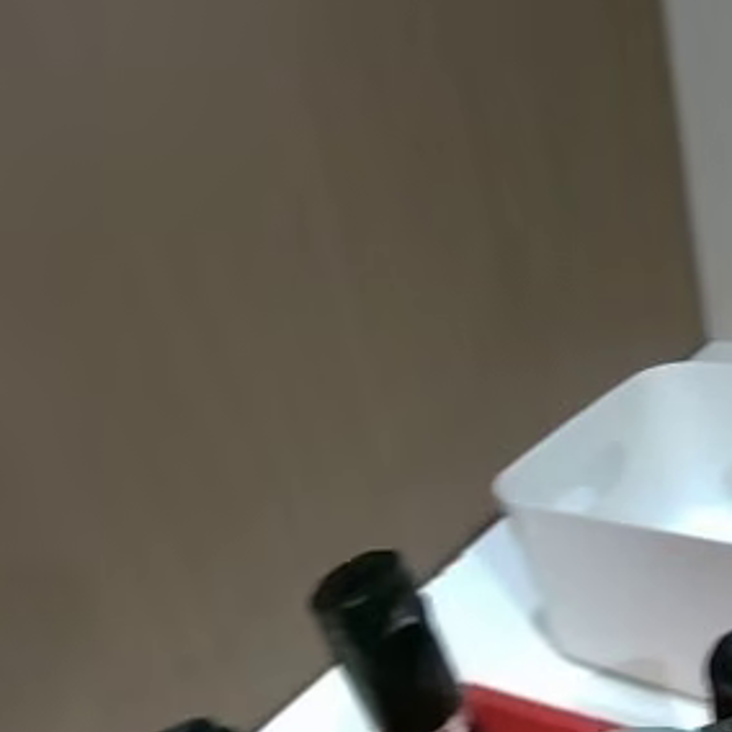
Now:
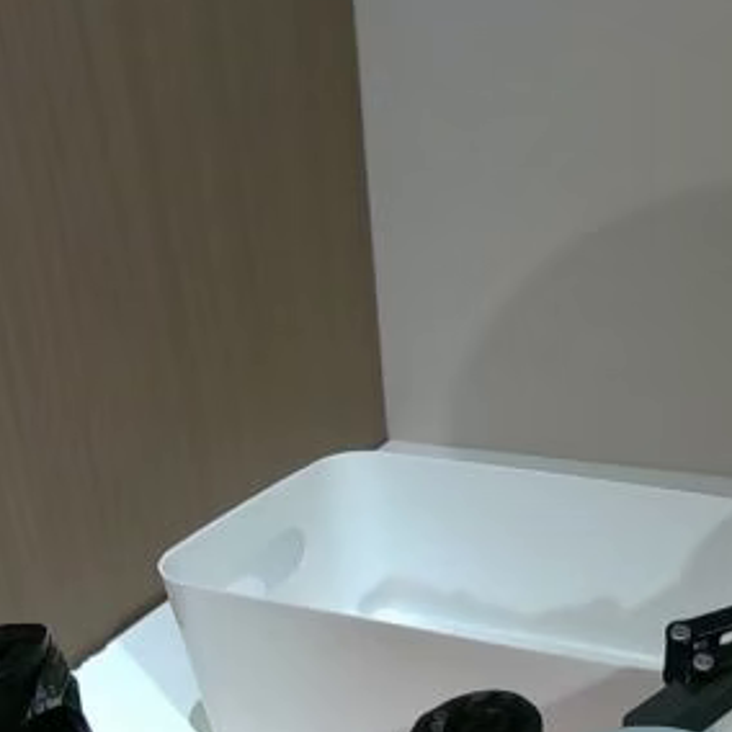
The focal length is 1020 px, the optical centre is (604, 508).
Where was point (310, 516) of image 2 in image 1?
[629, 431]
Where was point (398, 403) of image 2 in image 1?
[719, 301]
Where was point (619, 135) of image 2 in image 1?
out of view
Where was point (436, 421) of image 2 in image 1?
out of view
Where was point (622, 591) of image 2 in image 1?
out of view
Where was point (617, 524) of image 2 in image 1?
out of view
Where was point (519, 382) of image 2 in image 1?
out of view
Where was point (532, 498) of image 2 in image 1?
out of view
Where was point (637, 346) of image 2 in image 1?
out of view
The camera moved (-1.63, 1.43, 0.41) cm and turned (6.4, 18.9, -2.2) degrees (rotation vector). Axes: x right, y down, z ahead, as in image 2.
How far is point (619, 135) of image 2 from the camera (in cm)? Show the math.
Same point in image 1: out of view, so can't triangulate
Depth by eye ≈ 85.6 cm
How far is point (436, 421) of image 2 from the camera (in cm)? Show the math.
Same point in image 1: out of view, so can't triangulate
Depth by eye ≈ 99.4 cm
